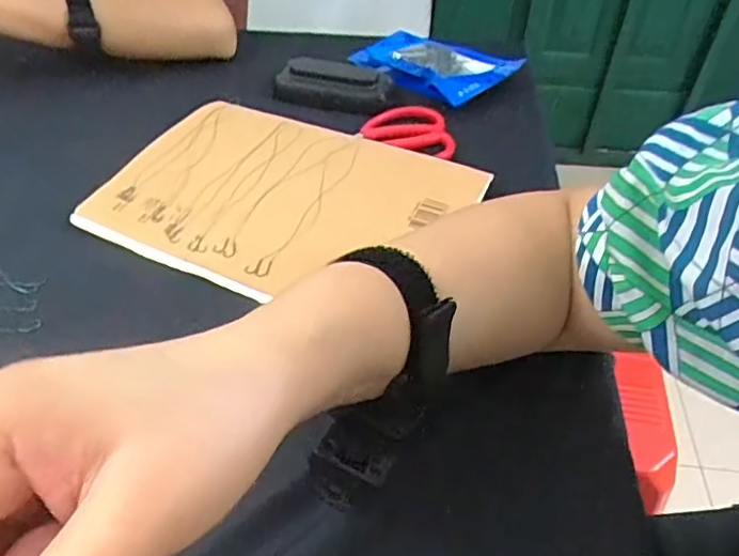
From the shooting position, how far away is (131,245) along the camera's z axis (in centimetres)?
43.4

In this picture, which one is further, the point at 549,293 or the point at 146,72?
the point at 146,72

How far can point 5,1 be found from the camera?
534mm

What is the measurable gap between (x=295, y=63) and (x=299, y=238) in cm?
22.7

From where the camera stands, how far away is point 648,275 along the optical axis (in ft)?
0.882

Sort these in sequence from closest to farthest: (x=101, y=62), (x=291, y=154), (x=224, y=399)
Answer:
(x=224, y=399) → (x=291, y=154) → (x=101, y=62)

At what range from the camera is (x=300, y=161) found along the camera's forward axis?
475mm

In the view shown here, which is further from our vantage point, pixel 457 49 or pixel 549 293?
pixel 457 49

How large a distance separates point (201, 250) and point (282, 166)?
0.096 m

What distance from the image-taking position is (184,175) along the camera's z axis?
1.565ft

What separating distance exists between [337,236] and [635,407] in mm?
431

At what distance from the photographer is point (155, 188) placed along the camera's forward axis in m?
0.468

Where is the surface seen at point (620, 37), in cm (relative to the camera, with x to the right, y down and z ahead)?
(56.4, -53.7, 138.5)

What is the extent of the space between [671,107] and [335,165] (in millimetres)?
1746

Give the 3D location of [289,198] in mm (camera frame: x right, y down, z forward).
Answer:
(-59, -59, 456)

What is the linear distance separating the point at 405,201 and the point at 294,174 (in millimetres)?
87

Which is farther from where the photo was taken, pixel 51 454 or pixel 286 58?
pixel 286 58

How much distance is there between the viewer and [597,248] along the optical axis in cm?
30.0

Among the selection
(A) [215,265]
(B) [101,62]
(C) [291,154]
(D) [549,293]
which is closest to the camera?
(D) [549,293]

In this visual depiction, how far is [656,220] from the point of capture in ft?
0.873

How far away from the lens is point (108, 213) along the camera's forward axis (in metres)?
0.446

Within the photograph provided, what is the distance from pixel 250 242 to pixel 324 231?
5.7 cm

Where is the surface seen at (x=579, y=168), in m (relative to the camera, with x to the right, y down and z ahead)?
(0.636, -0.332, 1.874)
